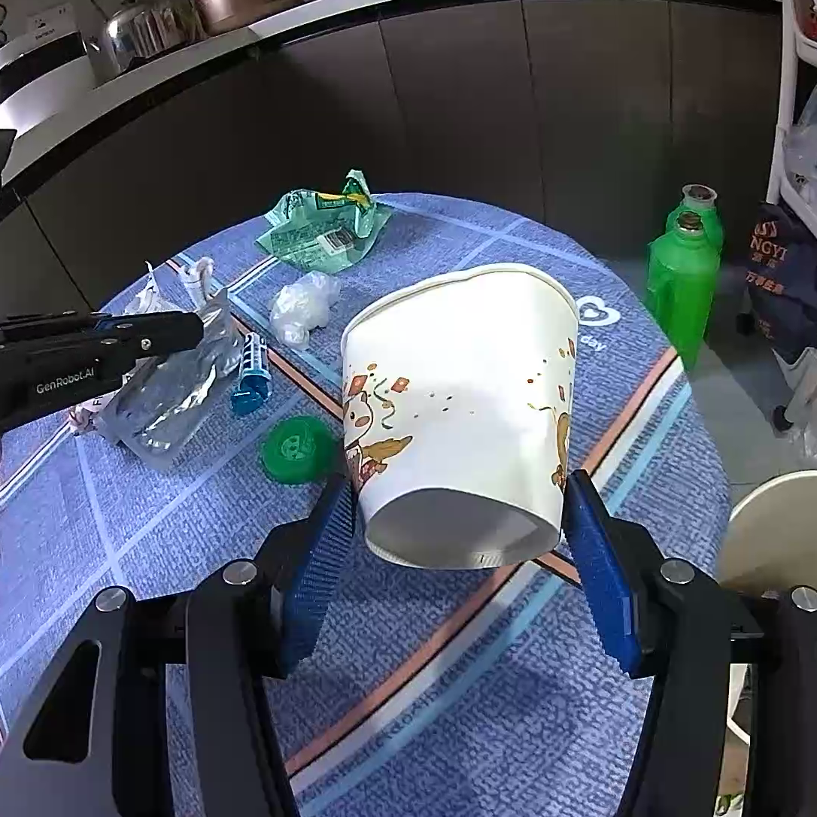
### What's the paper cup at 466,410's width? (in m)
0.066 meters

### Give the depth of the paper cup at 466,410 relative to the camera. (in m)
0.116 meters

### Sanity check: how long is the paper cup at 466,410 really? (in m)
0.094 meters

